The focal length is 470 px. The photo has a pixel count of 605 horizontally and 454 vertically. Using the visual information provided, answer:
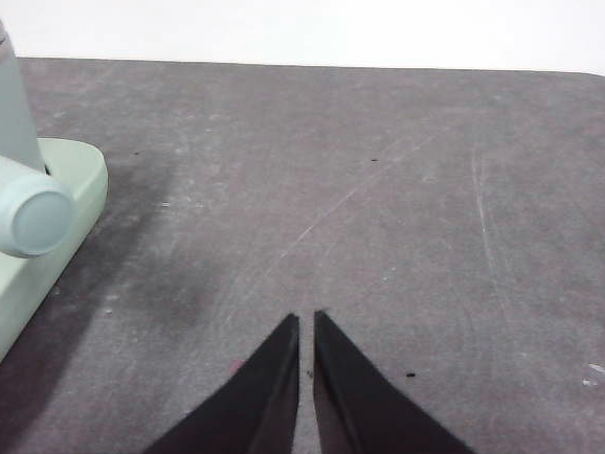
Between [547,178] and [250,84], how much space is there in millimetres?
367

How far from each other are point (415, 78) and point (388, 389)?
0.616 m

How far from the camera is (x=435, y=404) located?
23.5 cm

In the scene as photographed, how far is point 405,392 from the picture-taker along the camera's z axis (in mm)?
239

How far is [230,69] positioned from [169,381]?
506 mm

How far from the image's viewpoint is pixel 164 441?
70mm

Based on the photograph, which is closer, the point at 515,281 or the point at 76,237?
the point at 76,237

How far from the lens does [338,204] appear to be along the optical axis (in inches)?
14.89

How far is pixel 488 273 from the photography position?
315 mm

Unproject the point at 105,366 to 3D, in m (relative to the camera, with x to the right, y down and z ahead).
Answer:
(-0.102, 0.072, 0.248)

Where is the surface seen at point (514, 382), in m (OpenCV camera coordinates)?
(0.109, 0.080, 0.246)

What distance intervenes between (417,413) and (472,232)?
0.973ft

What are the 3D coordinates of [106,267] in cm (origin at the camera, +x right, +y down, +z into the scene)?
(-12.8, 2.6, 31.0)

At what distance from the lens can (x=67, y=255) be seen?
279 millimetres

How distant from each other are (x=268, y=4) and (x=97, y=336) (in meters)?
0.518

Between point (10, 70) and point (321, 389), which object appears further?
point (10, 70)

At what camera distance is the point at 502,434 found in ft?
0.730

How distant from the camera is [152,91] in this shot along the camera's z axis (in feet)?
1.869

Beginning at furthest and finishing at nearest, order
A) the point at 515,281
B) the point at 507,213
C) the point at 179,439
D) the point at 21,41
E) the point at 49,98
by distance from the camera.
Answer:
the point at 21,41
the point at 49,98
the point at 507,213
the point at 515,281
the point at 179,439

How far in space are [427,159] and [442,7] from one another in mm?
298

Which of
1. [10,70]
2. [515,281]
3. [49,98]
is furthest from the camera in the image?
[49,98]

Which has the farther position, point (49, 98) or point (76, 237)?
point (49, 98)

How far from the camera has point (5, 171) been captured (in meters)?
0.168
